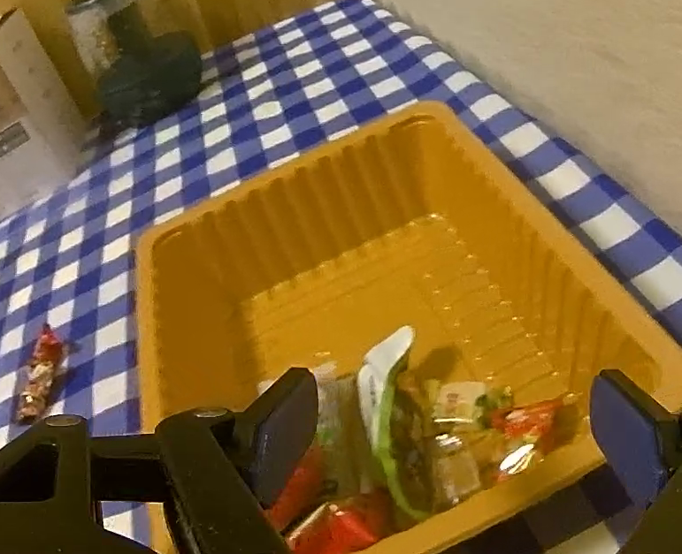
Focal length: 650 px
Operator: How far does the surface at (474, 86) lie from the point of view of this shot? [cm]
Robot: 53.0 centimetres or so.
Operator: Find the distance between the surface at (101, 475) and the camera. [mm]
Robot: Roughly 88 millimetres.
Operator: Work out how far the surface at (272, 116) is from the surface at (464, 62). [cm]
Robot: Roughly 19.1 centimetres.
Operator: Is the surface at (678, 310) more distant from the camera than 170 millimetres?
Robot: yes
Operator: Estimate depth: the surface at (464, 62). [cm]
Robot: 58.3 centimetres from the camera.
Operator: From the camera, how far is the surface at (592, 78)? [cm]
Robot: It's roughly 36.6 centimetres from the lens.
